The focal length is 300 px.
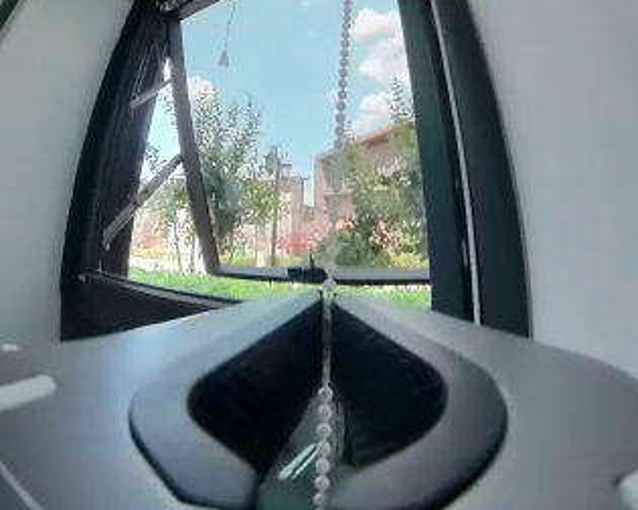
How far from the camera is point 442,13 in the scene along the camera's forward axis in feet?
0.783

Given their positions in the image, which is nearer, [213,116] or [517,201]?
[517,201]

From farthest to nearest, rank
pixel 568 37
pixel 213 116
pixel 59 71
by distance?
pixel 213 116
pixel 59 71
pixel 568 37

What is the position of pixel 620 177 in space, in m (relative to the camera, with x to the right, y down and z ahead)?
(0.252, -0.044, 0.187)

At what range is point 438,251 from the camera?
11.63 inches

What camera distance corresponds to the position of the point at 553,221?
0.718 feet

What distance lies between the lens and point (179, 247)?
2.713 feet

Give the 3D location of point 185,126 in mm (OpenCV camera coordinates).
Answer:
(-370, -327, 742)

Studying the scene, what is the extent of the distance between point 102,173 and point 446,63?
2.236 feet

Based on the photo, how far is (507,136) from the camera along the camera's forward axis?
226mm

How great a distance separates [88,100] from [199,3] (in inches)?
14.83

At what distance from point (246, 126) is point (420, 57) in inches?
19.52

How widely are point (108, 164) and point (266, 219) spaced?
1.253 ft

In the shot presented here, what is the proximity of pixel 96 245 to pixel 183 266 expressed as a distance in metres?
0.277

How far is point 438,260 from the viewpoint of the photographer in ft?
0.970

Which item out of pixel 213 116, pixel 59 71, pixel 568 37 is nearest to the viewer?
pixel 568 37

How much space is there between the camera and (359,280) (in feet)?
2.305

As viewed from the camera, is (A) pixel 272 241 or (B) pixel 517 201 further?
(A) pixel 272 241

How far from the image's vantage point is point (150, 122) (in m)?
0.676

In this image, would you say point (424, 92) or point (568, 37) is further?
point (424, 92)

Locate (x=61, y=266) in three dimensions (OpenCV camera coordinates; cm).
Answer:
(-51.8, 5.8, 54.7)

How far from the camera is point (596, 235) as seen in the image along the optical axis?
0.204 metres

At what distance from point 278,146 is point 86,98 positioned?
0.462 m
